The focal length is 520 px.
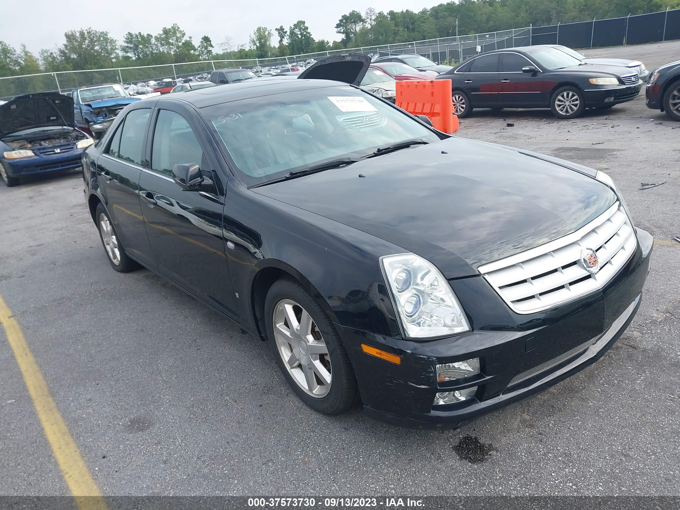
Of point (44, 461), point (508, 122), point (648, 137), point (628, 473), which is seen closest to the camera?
point (628, 473)

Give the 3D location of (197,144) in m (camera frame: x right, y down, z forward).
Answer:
(-0.95, -0.73, 3.46)

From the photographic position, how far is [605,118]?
1070 centimetres

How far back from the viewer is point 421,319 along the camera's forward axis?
2.19 meters

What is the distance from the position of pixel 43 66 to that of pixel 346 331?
91826 millimetres

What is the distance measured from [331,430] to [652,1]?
67604 mm

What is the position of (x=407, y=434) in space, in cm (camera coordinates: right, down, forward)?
(34, 91, 264)

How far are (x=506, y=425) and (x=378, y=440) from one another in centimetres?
64

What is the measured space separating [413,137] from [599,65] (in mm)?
9448

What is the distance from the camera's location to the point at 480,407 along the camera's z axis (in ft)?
7.29

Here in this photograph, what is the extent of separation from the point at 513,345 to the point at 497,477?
621mm

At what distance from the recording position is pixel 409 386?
2207 mm

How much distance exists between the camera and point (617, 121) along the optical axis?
1027 cm

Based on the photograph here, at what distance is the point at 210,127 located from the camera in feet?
11.2

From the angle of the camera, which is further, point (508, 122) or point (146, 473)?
point (508, 122)

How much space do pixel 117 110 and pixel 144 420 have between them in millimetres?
15040

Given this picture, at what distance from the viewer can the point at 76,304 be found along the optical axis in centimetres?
474

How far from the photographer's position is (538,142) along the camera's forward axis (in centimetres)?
923

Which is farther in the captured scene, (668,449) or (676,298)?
(676,298)

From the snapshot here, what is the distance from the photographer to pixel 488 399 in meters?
2.24

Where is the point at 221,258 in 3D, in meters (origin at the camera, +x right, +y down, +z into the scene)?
(-0.74, 0.02, 3.22)

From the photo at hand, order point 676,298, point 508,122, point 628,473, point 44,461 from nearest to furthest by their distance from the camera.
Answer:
1. point 628,473
2. point 44,461
3. point 676,298
4. point 508,122

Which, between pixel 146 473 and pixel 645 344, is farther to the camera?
pixel 645 344
